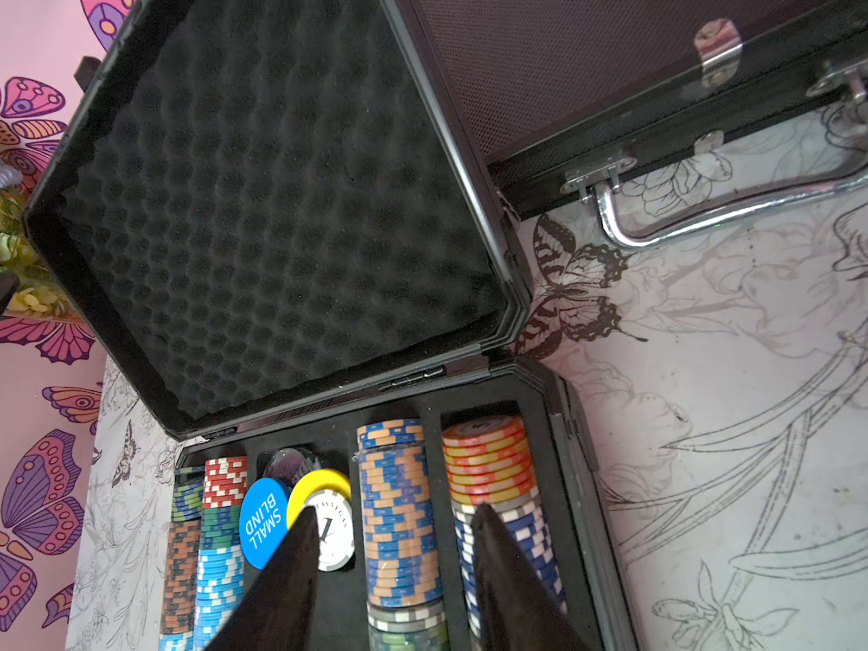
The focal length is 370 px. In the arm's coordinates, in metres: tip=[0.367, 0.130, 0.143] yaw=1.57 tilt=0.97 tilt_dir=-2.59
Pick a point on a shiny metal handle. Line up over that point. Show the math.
Shiny metal handle: at (785, 195)
Where the gripper would land: (500, 500)
Error right in the picture ≈ 0.115 m
Error up in the picture ≈ 0.114 m
Picture right, in the arm's axes = (cos(yaw), sin(yaw)) = (cos(1.57), sin(1.57)) = (0.001, 1.000)
Picture up, in the arm's axes = (-sin(yaw), cos(yaw)) = (-1.000, 0.001)
Move = error right × picture right + error up × picture up = 0.115 × (0.001, 1.000) + 0.114 × (-1.000, 0.001) = (-0.114, 0.115) m
Goal = tip + move = (0.367, 0.130) + (-0.114, 0.115) = (0.253, 0.245) m
Distance to move = √((-0.114)² + 0.115²) = 0.162 m
Lined up before moving (within 0.02 m)? 0.162 ≥ 0.02, so no
